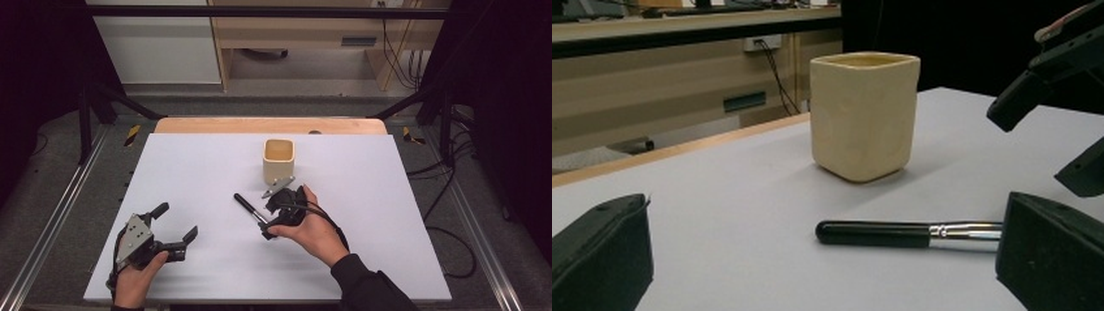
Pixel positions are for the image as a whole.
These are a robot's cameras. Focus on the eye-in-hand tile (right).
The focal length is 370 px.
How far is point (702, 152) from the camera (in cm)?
45.3
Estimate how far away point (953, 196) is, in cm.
32.6
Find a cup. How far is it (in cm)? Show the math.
Pixel: (863, 114)
Endpoints: (811, 117), (914, 117)
Size in the image = 914 - 811 = 103 px
Real size: about 9.7 cm
Depth = focal length * real size / size in the image = 370 * 9.7 / 103 = 34.8 cm
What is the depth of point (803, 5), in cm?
176.1
